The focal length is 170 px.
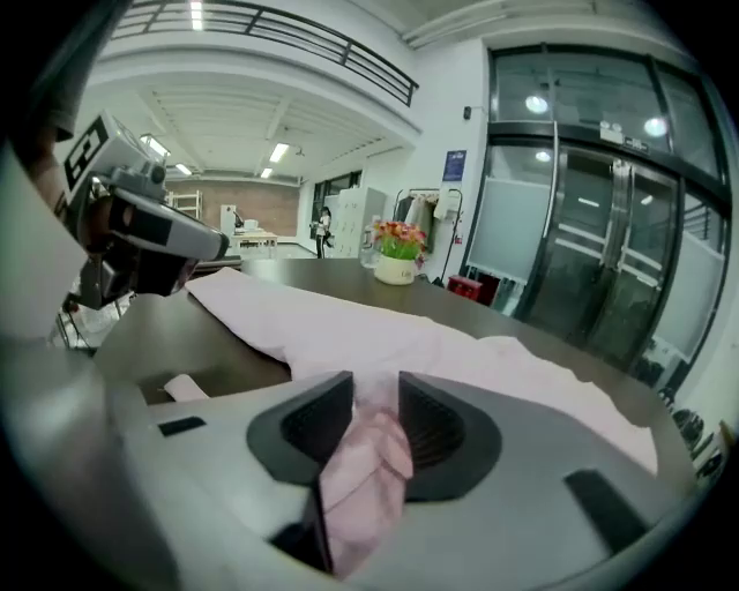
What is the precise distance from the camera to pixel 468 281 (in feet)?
6.108

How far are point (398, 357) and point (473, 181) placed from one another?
2.510 metres

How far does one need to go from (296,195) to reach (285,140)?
3525mm

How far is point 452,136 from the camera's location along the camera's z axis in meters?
1.828

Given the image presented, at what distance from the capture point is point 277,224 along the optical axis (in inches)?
240.31

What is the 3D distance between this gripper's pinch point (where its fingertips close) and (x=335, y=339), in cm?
12.3

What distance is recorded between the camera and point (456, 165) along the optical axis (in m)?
1.893

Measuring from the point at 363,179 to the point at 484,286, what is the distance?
3.179 meters

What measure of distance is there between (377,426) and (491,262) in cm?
258.2

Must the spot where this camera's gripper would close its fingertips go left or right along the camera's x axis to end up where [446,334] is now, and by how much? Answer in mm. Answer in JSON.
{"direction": "right", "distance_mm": 131}

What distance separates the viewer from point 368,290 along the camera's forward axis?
445mm

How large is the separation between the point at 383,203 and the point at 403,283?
2925 mm

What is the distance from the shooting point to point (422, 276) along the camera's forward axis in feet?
6.703

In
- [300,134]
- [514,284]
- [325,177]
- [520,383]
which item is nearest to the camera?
[520,383]

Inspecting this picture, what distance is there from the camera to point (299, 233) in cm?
667.1

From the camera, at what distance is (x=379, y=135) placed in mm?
2608

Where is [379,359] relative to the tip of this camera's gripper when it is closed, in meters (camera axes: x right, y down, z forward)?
(0.016, 0.031, 0.092)

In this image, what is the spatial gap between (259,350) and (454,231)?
84.84 inches

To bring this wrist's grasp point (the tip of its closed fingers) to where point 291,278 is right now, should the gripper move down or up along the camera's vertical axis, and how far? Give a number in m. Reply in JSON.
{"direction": "up", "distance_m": 0.080}

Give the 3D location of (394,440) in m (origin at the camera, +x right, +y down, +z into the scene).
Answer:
(0.017, 0.117, 0.109)

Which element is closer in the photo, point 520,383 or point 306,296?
point 520,383

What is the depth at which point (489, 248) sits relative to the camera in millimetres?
2079

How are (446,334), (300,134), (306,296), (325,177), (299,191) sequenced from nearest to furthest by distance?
(446,334) → (306,296) → (300,134) → (325,177) → (299,191)

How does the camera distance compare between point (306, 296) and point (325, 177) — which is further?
point (325, 177)

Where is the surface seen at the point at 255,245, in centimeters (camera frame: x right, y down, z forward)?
(-425.5, -161.3, 559.6)

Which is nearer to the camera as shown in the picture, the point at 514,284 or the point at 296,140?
the point at 514,284

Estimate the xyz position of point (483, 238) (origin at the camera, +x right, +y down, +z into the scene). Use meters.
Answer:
(1.536, -0.703, 2.117)
